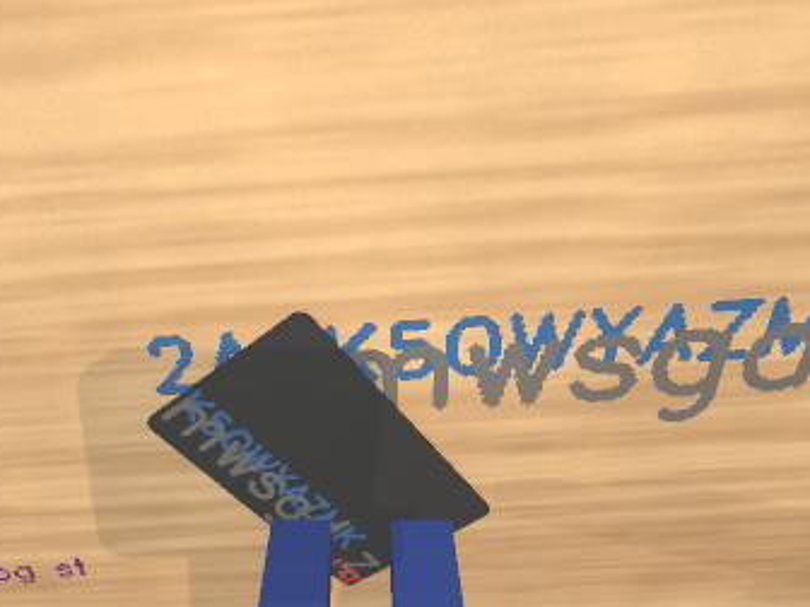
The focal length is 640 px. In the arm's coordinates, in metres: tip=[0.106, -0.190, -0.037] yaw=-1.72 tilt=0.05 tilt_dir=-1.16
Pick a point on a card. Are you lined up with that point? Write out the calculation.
Card: pixel (314, 446)
Going straight down, the gripper lands at: (357, 449)
Offset right in the image ≈ -0.011 m
Offset up in the image ≈ 0.001 m
Image right, in the arm's axes = (cos(yaw), sin(yaw)) = (cos(-1.72), sin(-1.72)) = (-0.149, -0.989)
Image up, in the arm's axes = (-sin(yaw), cos(yaw)) = (0.989, -0.149)
Move = offset right × image right + offset up × image up = -0.011 × (-0.149, -0.989) + 0.001 × (0.989, -0.149) = (0.003, 0.011) m
Goal = tip + move = (0.106, -0.190) + (0.003, 0.011) = (0.109, -0.179) m
Length of the move = √(0.003² + 0.011²) = 0.011 m
Lined up (within 0.02 m)? 0.011 < 0.02, so yes
